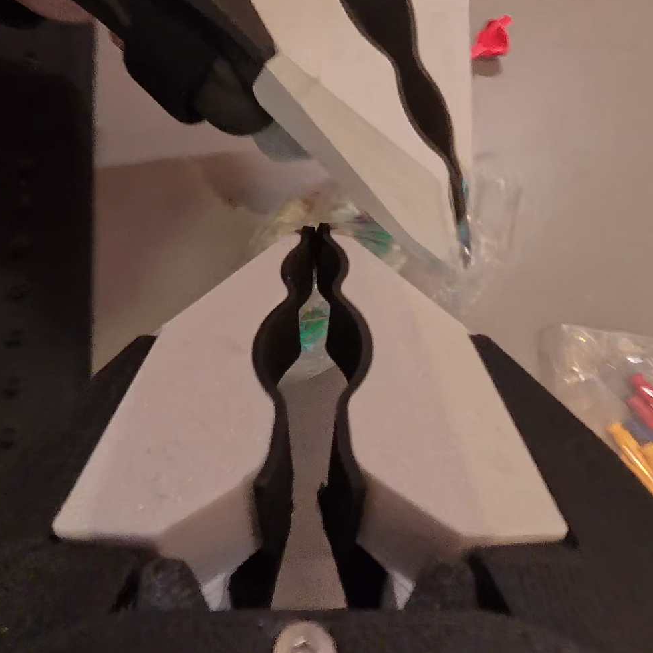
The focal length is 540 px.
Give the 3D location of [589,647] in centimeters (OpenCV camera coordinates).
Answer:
(2.6, 3.2, 5.8)

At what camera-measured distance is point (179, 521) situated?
6.6 centimetres

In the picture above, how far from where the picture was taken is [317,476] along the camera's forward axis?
23.4cm

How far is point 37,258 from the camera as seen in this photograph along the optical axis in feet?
0.80

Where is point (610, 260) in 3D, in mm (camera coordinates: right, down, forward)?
(127, -32, 247)

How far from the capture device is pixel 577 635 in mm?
59

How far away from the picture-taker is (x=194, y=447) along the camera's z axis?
75mm

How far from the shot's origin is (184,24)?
112 millimetres

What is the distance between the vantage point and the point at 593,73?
0.27m

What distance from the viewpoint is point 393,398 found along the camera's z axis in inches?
3.31

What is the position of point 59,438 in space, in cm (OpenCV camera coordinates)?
(-3.8, 1.5, 7.6)

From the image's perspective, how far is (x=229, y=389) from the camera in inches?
3.30
